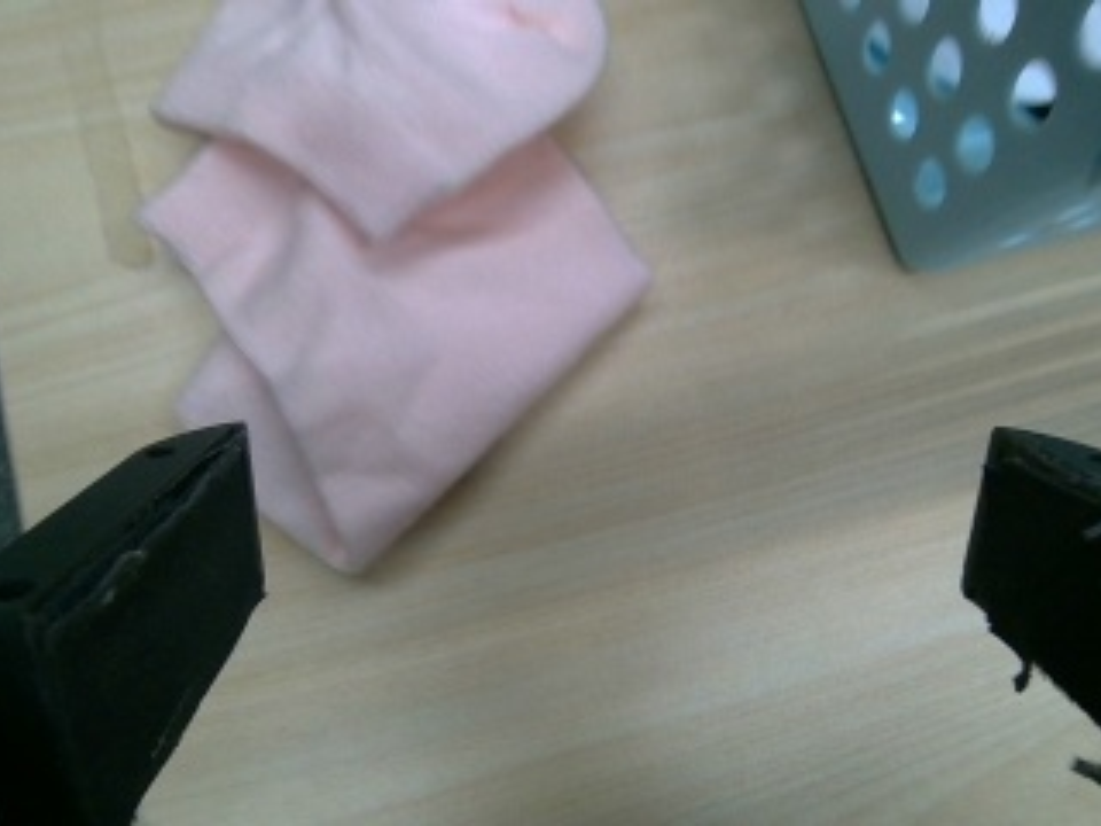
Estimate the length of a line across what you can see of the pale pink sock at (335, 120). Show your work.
Actual span: about 8.0 cm
Edge pixels: (166, 120), (555, 120)
Span in pixels = 555 - 166 = 389 px
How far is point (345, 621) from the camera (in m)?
0.153
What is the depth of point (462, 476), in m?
0.158
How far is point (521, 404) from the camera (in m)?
0.151
